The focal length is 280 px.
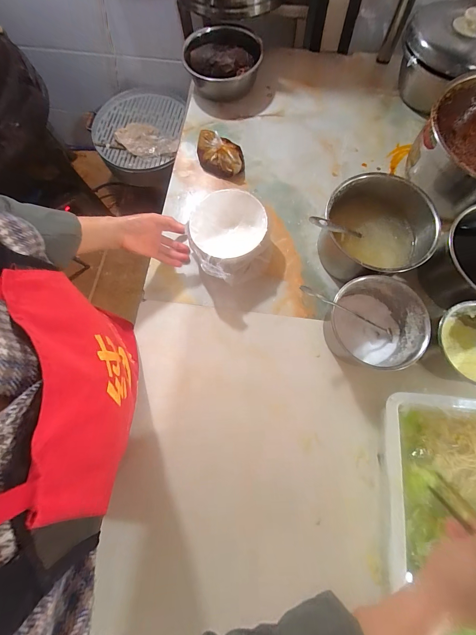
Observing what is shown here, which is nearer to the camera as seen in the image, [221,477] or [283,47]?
[221,477]

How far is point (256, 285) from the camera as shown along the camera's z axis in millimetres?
589

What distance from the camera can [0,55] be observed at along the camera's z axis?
989 millimetres

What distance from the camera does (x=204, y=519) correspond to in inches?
21.00

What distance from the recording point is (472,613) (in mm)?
283

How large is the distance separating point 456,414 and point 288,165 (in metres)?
0.641

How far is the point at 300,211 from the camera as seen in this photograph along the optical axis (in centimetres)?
62.8

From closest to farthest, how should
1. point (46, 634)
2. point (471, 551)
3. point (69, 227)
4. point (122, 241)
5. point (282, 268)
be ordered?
point (46, 634) < point (471, 551) < point (69, 227) < point (122, 241) < point (282, 268)

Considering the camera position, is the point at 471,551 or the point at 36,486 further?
the point at 471,551

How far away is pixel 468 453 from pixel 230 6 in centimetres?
111.5

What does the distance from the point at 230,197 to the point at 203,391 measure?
401 millimetres

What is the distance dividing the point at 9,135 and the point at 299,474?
1.363 metres

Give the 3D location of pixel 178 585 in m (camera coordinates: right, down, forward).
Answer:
(-0.096, 0.437, 0.505)

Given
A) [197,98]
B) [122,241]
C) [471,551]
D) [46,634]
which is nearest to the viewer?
[46,634]

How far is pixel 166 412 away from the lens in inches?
21.53

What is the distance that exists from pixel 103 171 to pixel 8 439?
1977 millimetres

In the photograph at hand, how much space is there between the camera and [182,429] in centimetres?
54.8

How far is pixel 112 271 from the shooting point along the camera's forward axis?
1521 mm

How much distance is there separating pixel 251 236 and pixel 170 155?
2.914 feet

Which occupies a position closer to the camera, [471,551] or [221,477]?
[471,551]

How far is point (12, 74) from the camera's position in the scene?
38.63 inches

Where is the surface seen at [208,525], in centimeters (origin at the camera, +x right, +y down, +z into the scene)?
(-5.1, 36.4, 53.3)

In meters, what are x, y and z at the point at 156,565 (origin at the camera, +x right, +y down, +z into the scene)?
(-0.133, 0.410, 0.512)
